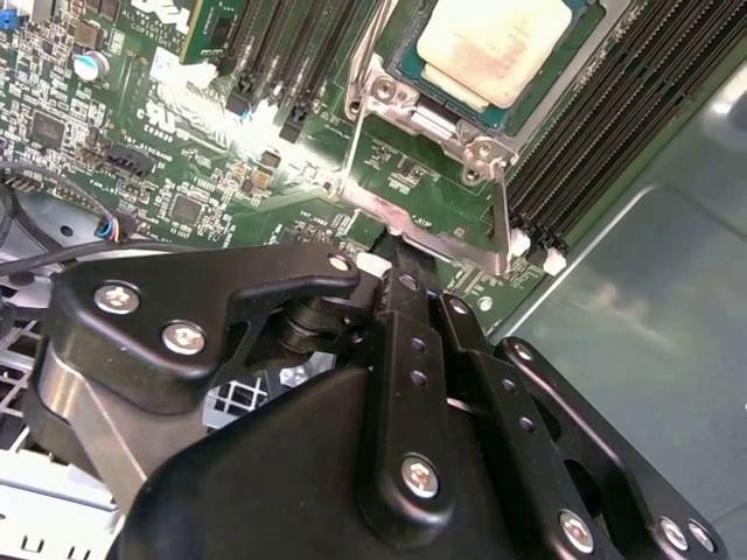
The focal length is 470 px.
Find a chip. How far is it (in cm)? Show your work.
Position in the image: (48, 131)
Opposite edges: (42, 145), (52, 117)
Apparent size = sqrt((52 - 42)^2 + (145 - 117)^2) = 30 px
Physical size ≈ 1.2 cm
Distance from the camera = focal length * physical size / apparent size = 470 * 1.2 / 30 = 18.8 cm
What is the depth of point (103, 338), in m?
0.064
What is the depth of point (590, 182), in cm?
19.7
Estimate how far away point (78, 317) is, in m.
0.064
